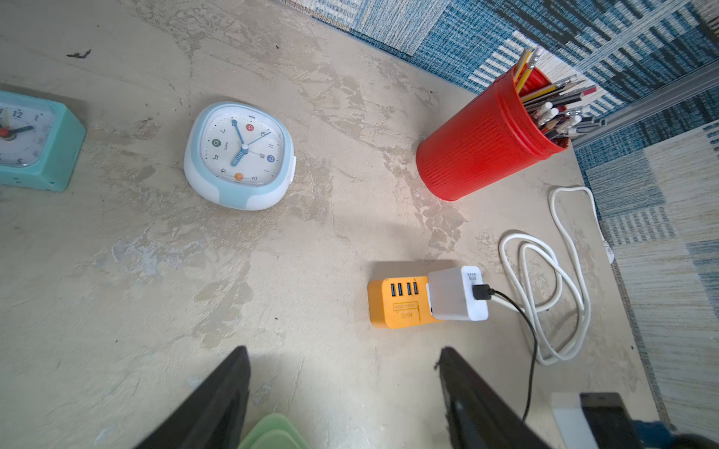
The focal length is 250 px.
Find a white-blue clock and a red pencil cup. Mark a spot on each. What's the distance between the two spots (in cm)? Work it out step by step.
White-blue clock: pixel (240, 159), depth ≈ 24.3 cm
Red pencil cup: pixel (490, 141), depth ≈ 29.6 cm
Gap in the image plane ≈ 27.3 cm
Depth gap = 29.6 - 24.3 = 5.3 cm
Total distance = √(gap in the image plane² + depth gap²) = √(27.3² + 5.3²) = 27.8 cm
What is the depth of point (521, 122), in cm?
26.6
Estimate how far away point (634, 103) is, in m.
0.613
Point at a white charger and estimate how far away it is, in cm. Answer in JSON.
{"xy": [453, 303], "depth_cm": 25.9}
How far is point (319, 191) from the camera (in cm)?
30.2
